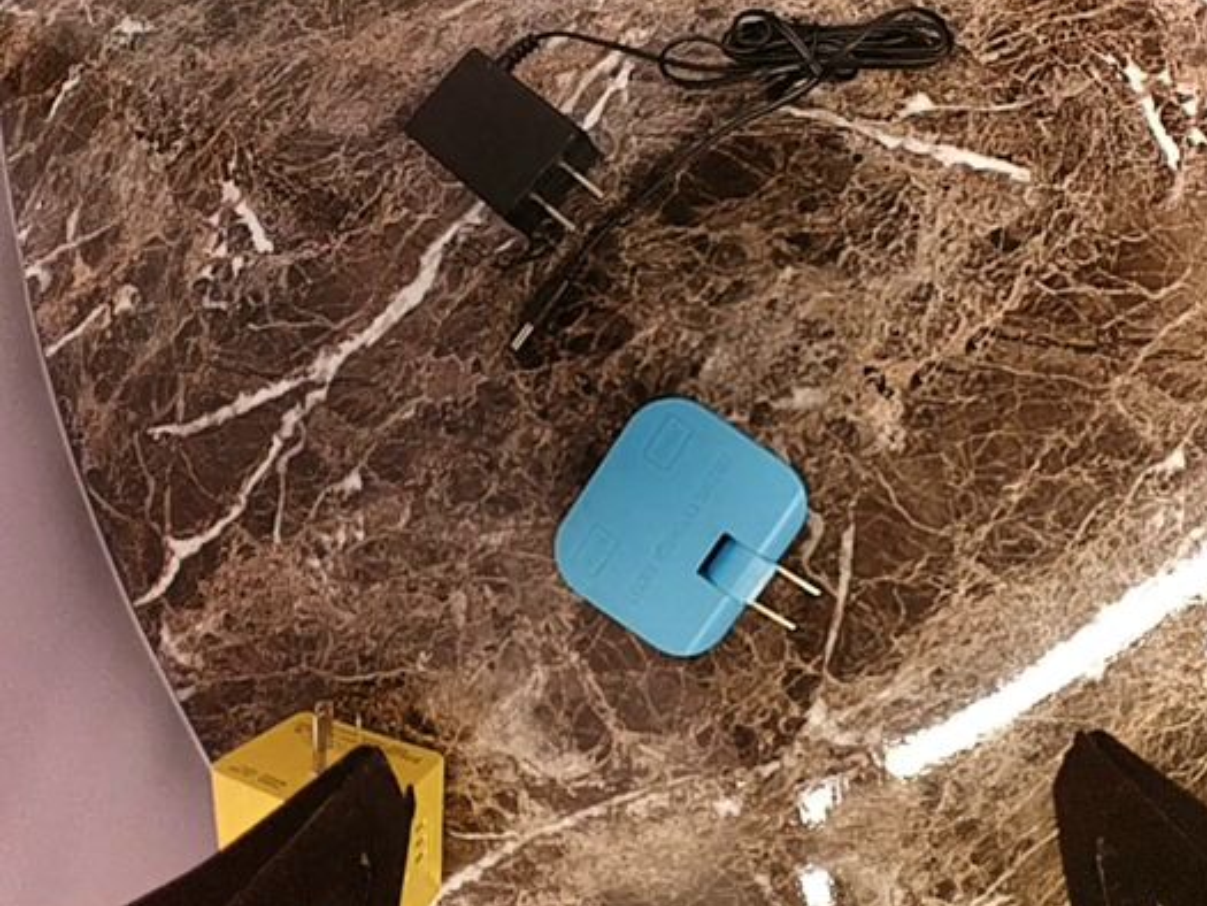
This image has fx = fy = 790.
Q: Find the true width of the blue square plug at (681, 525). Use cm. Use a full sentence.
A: The span of the blue square plug at (681, 525) from edge to edge is 5.8 cm.
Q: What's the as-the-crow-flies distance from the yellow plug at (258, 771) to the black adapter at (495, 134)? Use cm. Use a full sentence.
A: The Euclidean distance from the yellow plug at (258, 771) to the black adapter at (495, 134) measures 20.6 cm.
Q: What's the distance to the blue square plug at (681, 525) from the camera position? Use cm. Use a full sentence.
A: Looking through the camera, the blue square plug at (681, 525) is about 21.8 cm away.
